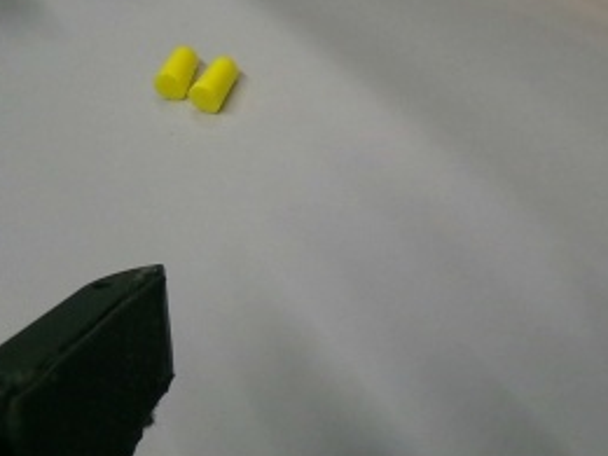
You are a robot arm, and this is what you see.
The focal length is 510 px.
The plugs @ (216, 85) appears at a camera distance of 20.4 centimeters.
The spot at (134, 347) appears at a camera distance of 8.1 centimeters.
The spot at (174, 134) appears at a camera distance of 20.5 centimeters.
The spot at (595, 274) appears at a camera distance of 13.7 centimeters.
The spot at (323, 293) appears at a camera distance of 15.1 centimeters.
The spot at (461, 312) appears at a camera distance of 13.9 centimeters.
